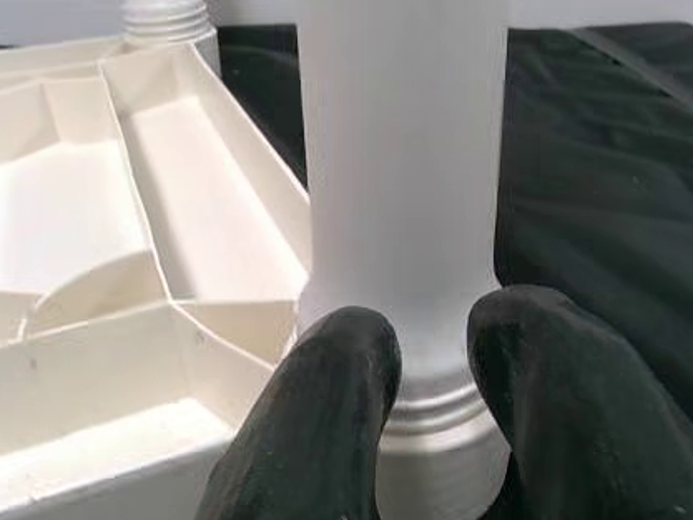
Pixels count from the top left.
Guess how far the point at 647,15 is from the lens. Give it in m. ~0.493 m
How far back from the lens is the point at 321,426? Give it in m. ~0.067 m
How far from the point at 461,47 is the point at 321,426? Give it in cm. ~6.2 cm
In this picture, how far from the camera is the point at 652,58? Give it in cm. ~46.5 cm
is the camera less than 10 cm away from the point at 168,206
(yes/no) no
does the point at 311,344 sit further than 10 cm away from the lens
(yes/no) no
